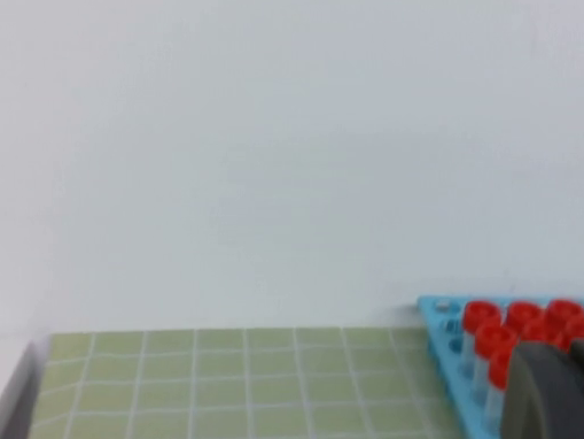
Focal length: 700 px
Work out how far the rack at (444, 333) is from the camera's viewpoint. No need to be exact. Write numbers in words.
twenty-five inches
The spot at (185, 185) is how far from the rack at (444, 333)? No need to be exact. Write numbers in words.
eleven inches
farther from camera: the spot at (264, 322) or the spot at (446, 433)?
the spot at (264, 322)
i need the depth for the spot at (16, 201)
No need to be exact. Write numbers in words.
twenty-six inches
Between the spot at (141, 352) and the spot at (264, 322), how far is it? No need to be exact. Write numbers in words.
five inches
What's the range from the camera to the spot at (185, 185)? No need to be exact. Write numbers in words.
twenty-six inches
